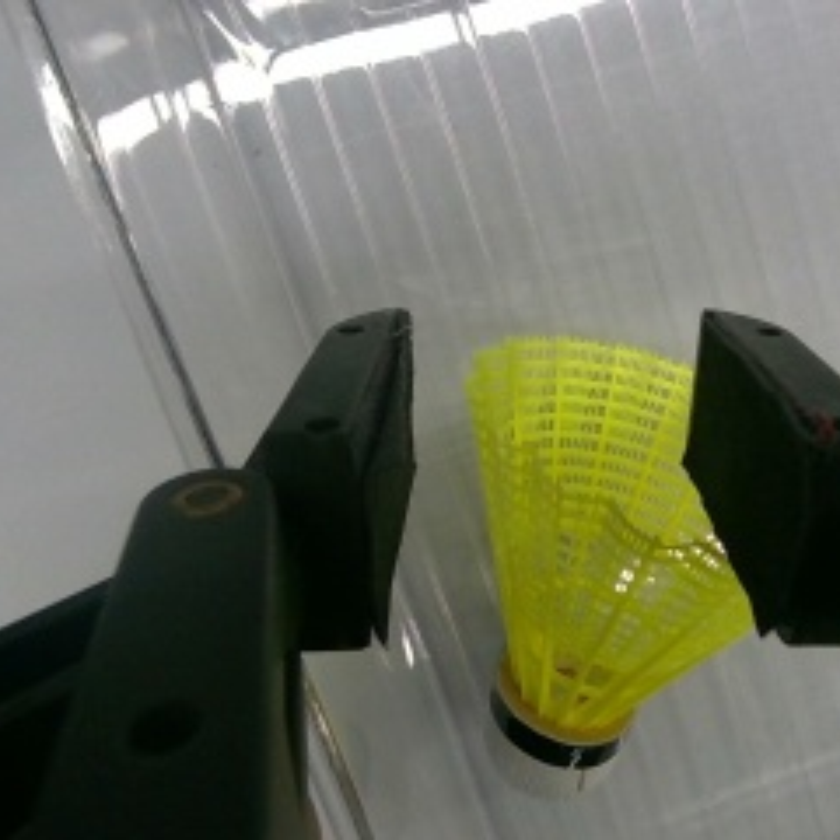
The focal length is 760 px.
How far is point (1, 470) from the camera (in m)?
0.15
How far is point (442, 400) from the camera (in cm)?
15.3
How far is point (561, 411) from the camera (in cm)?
14.5
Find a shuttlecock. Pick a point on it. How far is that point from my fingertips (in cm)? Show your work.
Where the fingertips would meet: at (548, 387), depth ≈ 10.8 cm
Shuttlecock: at (621, 589), depth ≈ 14.0 cm
Forward = object depth - fingertip depth = 14.0 - 10.8 = 3.2 cm
Right of the fingertips ≈ 1.5 cm
Down from the fingertips ≈ 3.6 cm
Total distance = √(forward² + right² + down²) = √(3.2² + 1.5² + 3.6²) = 5.0 cm
